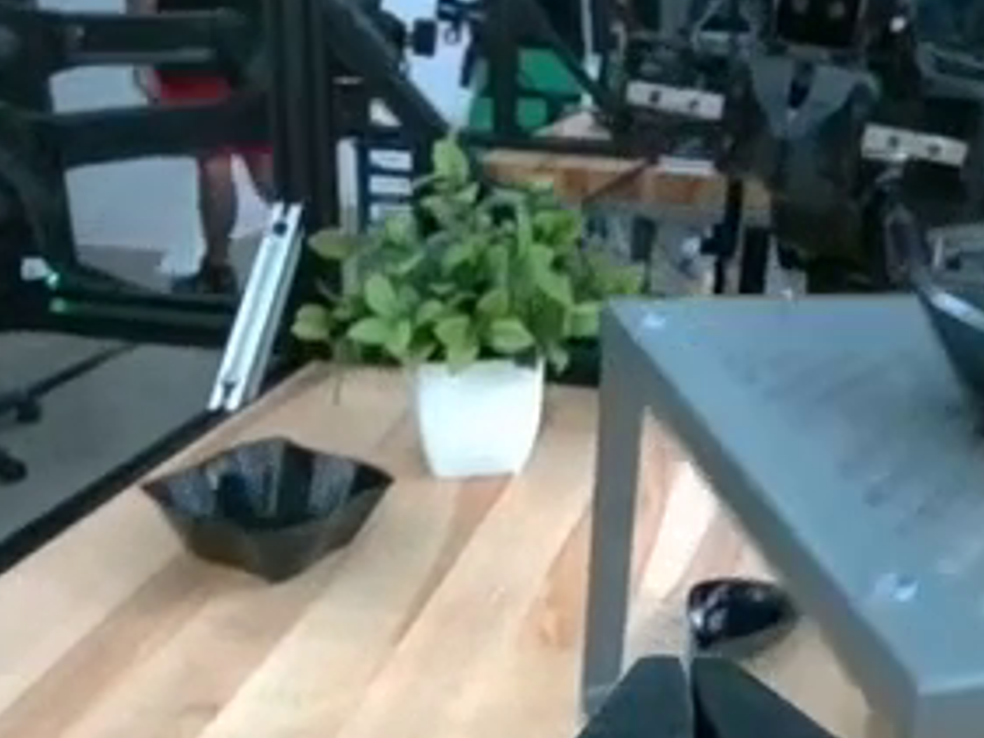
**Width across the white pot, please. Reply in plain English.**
It measures about 0.064 meters.

